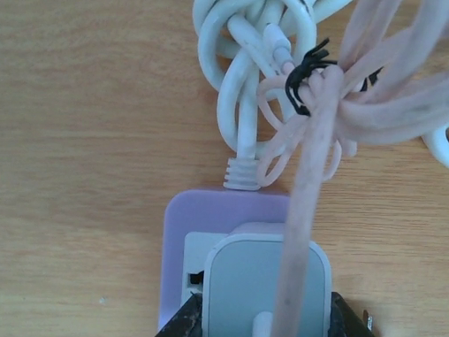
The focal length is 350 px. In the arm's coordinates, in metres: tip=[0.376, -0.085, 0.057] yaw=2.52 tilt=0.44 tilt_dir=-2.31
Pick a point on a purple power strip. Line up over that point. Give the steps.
Purple power strip: pixel (204, 210)
Spot straight below the gripper: (265, 312)
Offset right in the image ≈ -0.020 m
Offset up in the image ≈ 0.026 m
Image right, in the arm's axes = (cos(yaw), sin(yaw)) = (cos(2.52), sin(2.52)) = (-0.813, 0.582)
Image up, in the arm's axes = (-sin(yaw), cos(yaw)) = (-0.582, -0.813)
Move = offset right * image right + offset up * image up = -0.020 * (-0.813, 0.582) + 0.026 * (-0.582, -0.813) = (0.001, -0.033) m
Goal = tip + move = (0.376, -0.085) + (0.001, -0.033) = (0.377, -0.118) m
Length of the move = sqrt(0.001^2 + (-0.033)^2) = 0.033 m
Lined up to begin with (within 0.02 m)? 0.033 >= 0.02, so no
